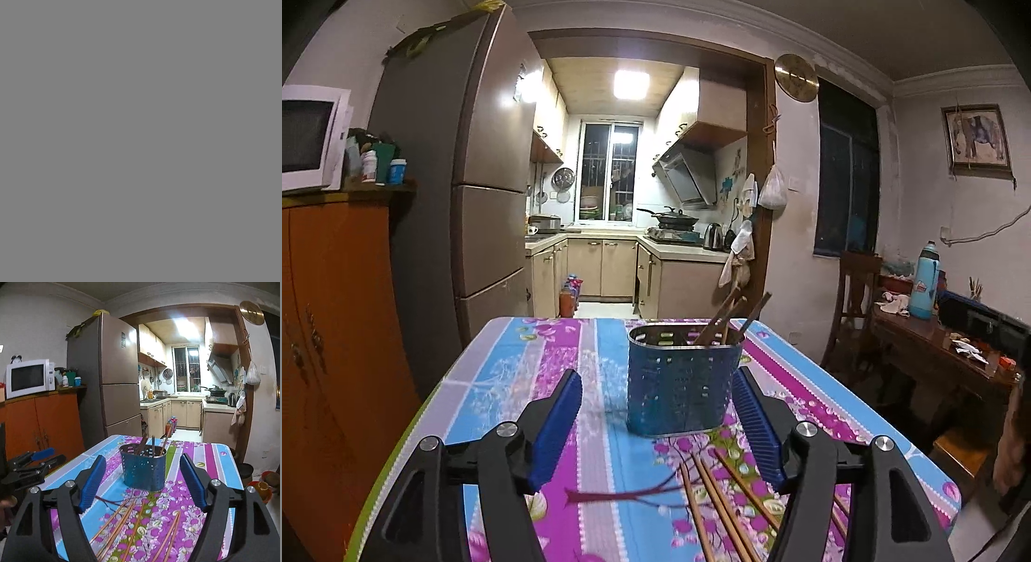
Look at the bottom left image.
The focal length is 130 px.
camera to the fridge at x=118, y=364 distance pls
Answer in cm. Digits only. 113.0
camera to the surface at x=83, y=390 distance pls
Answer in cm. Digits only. 114.6
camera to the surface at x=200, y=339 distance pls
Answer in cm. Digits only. 258.9
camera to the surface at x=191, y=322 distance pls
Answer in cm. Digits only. 180.5
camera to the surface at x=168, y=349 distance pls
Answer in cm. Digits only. 327.6
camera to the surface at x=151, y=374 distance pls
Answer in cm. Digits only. 332.5
